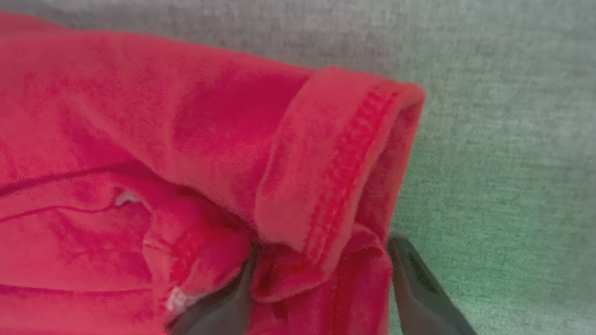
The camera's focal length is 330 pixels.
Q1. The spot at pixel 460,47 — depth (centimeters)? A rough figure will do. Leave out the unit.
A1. 8

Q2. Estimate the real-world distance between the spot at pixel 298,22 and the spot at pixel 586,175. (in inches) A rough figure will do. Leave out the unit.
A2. 3

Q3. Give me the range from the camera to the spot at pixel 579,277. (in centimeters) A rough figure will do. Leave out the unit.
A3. 8

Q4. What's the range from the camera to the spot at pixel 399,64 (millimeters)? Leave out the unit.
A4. 80

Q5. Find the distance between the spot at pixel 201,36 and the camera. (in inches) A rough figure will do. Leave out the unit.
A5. 3

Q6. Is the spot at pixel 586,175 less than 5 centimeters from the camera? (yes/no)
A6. No.

